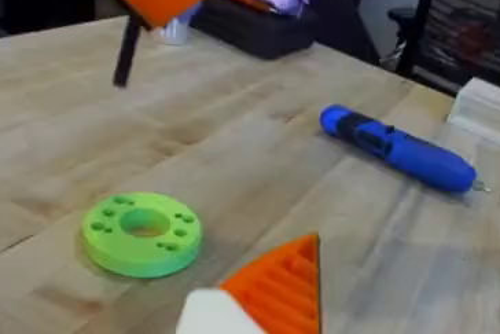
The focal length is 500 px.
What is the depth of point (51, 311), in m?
0.34
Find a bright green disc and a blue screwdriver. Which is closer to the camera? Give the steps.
Bright green disc: pixel (143, 230), depth ≈ 41.7 cm
Blue screwdriver: pixel (411, 154), depth ≈ 60.1 cm
Depths: 41.7 < 60.1
Closer to the camera: bright green disc
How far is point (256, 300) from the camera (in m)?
0.13
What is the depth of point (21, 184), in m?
0.43
